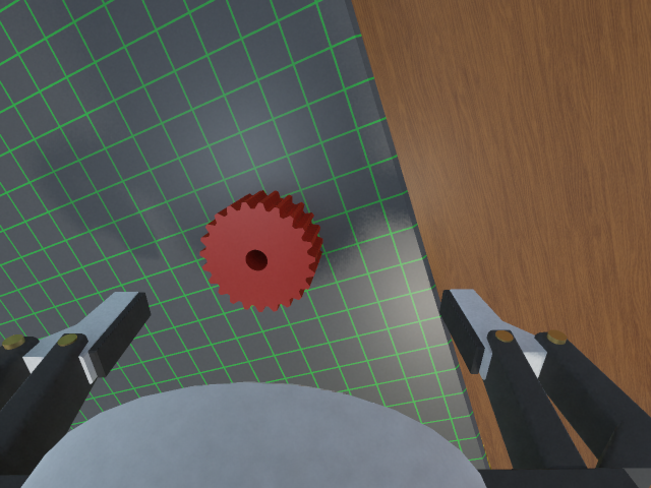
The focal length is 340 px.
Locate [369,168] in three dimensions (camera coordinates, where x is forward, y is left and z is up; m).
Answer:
(0.122, -0.016, 0.027)

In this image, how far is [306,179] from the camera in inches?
4.96

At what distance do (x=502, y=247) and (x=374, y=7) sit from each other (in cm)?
61.8

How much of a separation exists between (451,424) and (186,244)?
141 mm

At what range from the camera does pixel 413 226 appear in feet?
0.42

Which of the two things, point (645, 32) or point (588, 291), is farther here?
point (588, 291)

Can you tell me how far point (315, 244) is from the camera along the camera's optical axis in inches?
4.93

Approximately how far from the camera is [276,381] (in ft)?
0.53

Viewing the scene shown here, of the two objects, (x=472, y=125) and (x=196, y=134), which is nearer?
(x=196, y=134)

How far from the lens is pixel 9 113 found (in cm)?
13.2

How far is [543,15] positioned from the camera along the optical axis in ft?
2.24

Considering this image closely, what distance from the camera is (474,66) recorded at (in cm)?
72.7

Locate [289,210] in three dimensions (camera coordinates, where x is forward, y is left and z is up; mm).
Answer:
(121, 13, 12)

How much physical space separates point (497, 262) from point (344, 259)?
0.85 m

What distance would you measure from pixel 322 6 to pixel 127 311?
0.12 m

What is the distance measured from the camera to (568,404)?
0.289 feet

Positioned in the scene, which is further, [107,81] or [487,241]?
[487,241]
